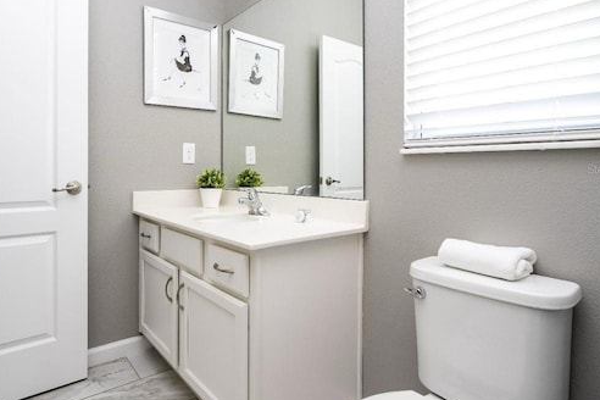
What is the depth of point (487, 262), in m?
0.885
